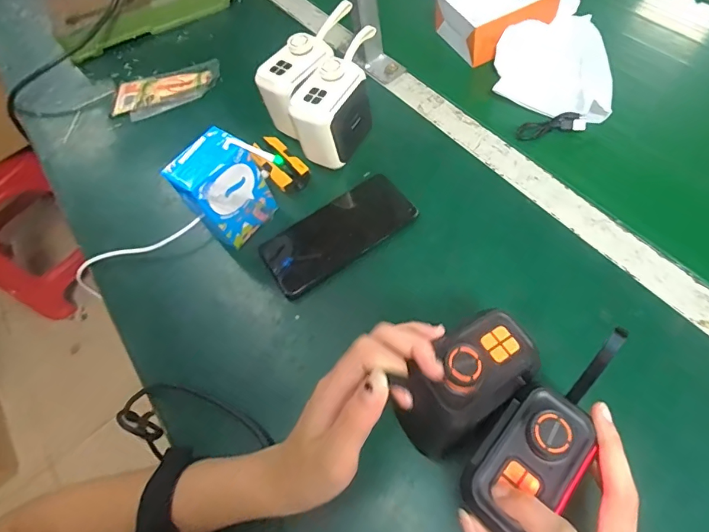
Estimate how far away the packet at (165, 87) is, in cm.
60.9
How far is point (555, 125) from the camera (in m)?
0.51
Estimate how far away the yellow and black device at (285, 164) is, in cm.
50.1
